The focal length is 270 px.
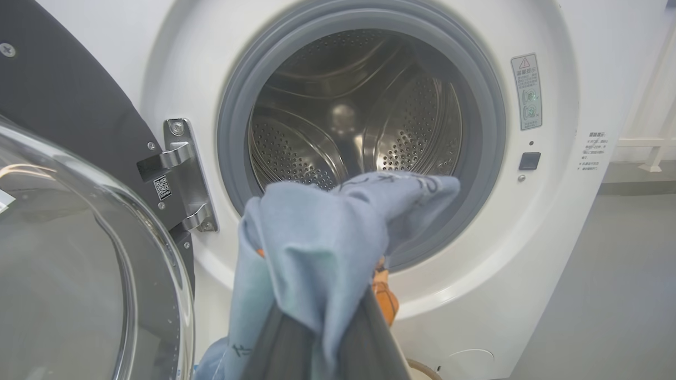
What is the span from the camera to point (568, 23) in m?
0.25

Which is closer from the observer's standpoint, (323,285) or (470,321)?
(323,285)

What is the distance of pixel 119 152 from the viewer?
0.22m

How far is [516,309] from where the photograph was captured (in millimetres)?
430

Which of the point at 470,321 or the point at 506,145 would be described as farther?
the point at 470,321

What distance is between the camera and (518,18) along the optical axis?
26.3 cm

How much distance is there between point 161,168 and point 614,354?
36.08 inches

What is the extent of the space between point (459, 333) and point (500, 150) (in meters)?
0.31

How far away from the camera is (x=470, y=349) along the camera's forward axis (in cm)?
47.3

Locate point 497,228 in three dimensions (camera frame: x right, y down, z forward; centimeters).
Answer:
(21.9, 5.4, 38.0)

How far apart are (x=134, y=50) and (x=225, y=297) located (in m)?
0.33

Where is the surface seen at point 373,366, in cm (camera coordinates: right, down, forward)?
(0.7, 3.5, 5.5)

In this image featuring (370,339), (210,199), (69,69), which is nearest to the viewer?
(370,339)

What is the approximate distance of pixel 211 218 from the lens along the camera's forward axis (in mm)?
352

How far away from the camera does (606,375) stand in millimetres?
531

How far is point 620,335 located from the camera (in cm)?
60.6

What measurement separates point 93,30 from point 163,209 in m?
0.19

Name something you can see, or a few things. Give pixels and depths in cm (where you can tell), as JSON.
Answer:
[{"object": "clothes", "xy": [321, 231]}, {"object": "drum", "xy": [311, 131]}, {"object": "washing machine door", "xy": [61, 104], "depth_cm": 16.8}]
